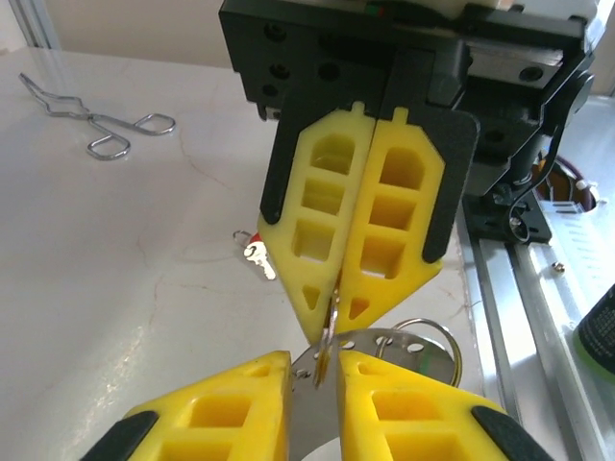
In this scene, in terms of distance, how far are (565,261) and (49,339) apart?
39.1cm

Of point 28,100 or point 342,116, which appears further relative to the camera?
point 28,100

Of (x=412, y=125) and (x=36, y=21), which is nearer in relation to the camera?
(x=412, y=125)

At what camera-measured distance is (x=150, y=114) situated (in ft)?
1.542

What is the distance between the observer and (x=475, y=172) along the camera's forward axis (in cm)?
13.8

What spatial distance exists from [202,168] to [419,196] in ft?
1.089

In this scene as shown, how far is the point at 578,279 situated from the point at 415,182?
0.278 metres

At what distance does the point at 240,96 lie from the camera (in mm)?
529

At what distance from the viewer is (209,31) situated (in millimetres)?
654

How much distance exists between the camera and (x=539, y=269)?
305mm

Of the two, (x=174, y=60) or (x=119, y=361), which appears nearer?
(x=119, y=361)

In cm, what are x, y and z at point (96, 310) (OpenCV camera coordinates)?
(-14.5, 5.5, 25.8)

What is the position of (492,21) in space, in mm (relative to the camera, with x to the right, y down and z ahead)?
(49, -55, 99)

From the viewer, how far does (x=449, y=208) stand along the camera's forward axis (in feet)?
0.310

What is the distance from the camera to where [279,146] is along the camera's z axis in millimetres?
99

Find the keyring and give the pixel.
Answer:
(381,345)

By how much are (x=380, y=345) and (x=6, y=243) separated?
332 mm

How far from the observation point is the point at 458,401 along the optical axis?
2.62 inches
